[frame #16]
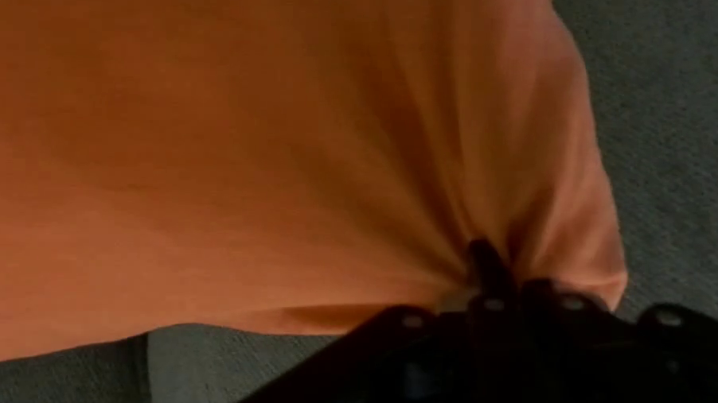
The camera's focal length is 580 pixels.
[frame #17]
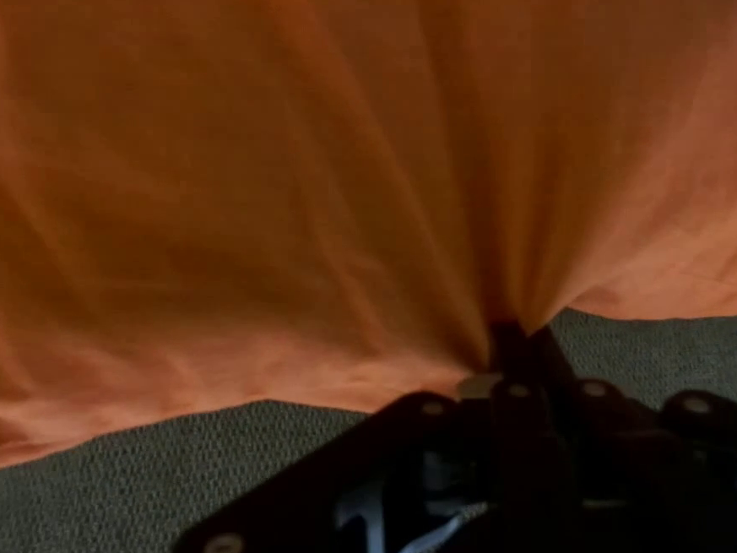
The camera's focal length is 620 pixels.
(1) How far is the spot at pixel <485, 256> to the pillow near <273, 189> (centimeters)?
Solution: ~5.8 centimetres
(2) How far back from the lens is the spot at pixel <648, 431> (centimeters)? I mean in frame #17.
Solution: ~10.2 centimetres
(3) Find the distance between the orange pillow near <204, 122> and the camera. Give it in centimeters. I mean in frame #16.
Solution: ~19.2 centimetres
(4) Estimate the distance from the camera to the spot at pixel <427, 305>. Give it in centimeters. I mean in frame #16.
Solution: ~16.7 centimetres
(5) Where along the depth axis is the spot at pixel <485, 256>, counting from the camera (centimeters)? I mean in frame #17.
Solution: ~16.3 centimetres
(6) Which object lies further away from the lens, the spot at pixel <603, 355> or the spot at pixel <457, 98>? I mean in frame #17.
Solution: the spot at pixel <603, 355>
